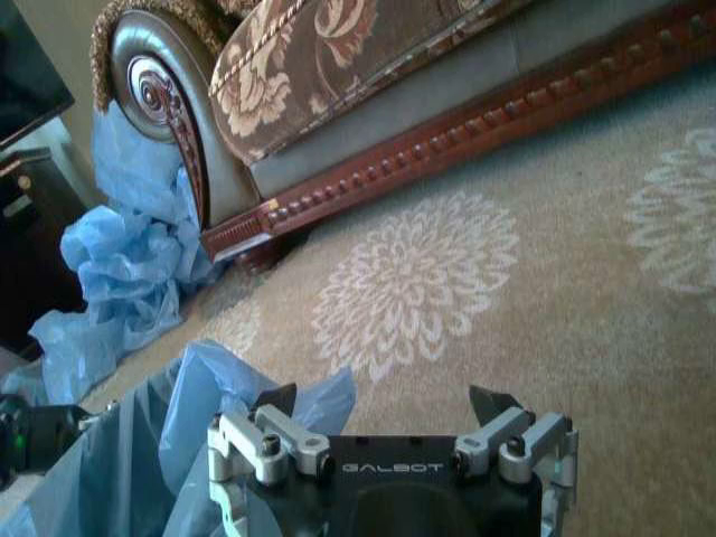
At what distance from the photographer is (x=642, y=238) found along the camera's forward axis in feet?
1.70

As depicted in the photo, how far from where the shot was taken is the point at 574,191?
66.0 centimetres

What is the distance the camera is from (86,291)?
117.7 centimetres

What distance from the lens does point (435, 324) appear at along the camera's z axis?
61.5 centimetres

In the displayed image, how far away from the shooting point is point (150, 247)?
1.24 meters

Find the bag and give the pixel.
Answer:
(319, 392)

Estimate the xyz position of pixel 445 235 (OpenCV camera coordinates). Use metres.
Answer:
(0.180, -0.063, 0.775)

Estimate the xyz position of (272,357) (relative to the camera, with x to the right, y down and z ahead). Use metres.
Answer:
(-0.193, 0.135, 0.793)

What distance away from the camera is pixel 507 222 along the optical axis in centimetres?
70.0

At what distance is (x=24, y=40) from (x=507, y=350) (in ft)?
8.02

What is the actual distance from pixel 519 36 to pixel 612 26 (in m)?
0.15

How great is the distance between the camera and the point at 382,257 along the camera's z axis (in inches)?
33.14

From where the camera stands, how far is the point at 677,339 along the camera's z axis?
1.337 ft

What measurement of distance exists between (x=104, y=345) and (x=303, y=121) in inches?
35.80

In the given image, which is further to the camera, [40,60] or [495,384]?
[40,60]

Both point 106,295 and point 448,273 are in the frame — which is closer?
point 448,273

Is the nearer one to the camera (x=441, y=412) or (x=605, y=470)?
(x=605, y=470)

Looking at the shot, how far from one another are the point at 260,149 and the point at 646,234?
2.415 ft
